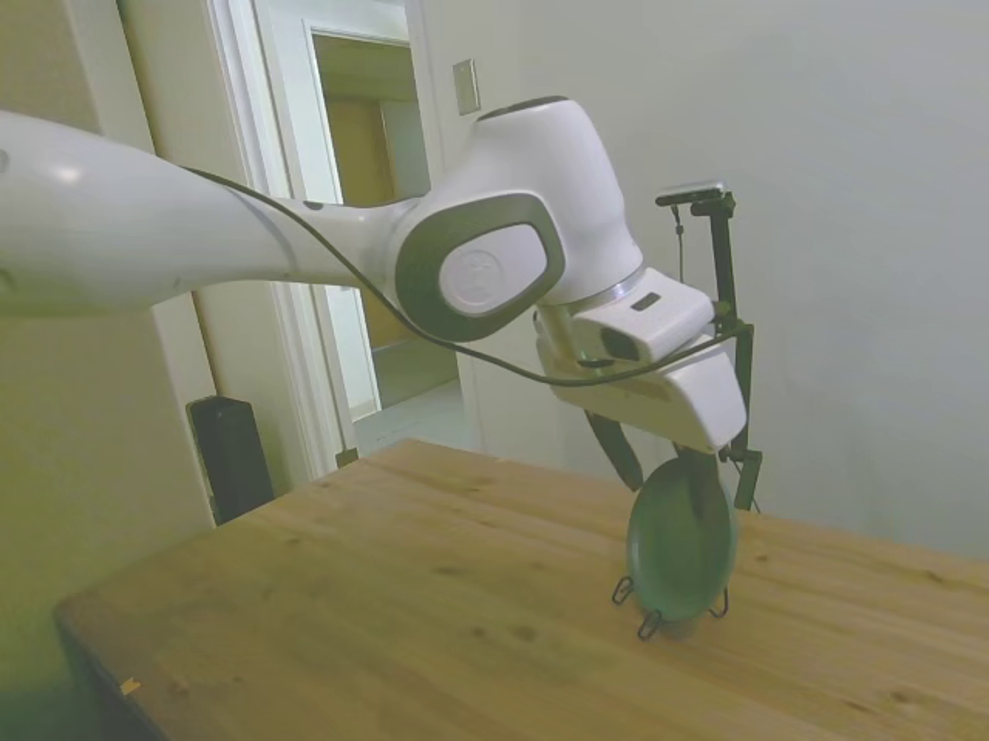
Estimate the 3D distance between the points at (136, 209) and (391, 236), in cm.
14.6
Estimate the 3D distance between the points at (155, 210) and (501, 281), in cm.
19.9
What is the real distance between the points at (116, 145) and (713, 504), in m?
0.472
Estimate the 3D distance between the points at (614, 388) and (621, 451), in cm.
10.1
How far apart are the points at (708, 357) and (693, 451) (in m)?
0.087
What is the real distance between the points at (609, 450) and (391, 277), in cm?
27.5
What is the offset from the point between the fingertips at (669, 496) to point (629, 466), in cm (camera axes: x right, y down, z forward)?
-3.0, -2.2, 2.6
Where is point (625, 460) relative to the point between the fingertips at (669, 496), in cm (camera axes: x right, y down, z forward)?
-3.5, -2.8, 2.2
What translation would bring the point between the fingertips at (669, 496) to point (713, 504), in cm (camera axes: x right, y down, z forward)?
2.2, -0.3, -4.6
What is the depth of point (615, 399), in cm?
48.2
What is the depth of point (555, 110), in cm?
38.2
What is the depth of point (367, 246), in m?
0.470
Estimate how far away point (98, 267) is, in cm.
31.7
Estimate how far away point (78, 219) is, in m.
0.303
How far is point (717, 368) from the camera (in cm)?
40.0
